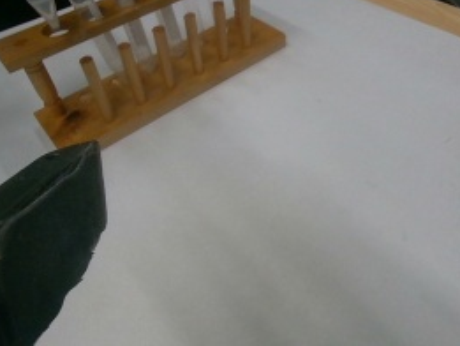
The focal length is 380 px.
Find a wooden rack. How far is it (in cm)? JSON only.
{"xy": [129, 97], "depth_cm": 33.4}
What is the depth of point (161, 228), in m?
0.259
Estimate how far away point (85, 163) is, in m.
0.076
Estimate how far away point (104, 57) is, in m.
0.327
